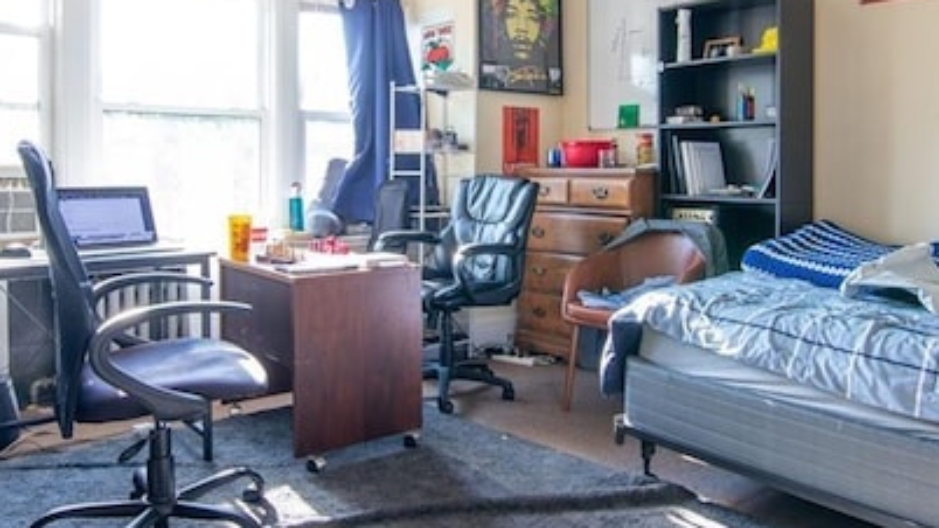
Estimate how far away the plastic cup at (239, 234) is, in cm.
304.5
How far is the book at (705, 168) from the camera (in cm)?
372.5
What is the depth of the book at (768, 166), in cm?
350.4
